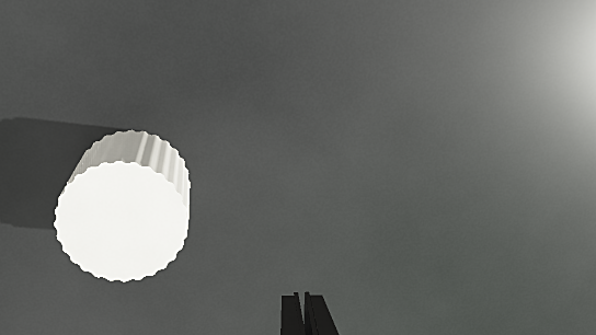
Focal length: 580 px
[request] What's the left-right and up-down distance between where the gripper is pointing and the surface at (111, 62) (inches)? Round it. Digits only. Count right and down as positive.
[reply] [-2, -1]
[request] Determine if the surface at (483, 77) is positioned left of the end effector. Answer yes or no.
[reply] no
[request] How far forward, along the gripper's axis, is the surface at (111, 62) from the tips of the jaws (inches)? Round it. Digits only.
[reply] 3
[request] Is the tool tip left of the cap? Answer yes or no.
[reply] no
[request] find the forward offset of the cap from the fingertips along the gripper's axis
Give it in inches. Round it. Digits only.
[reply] 2
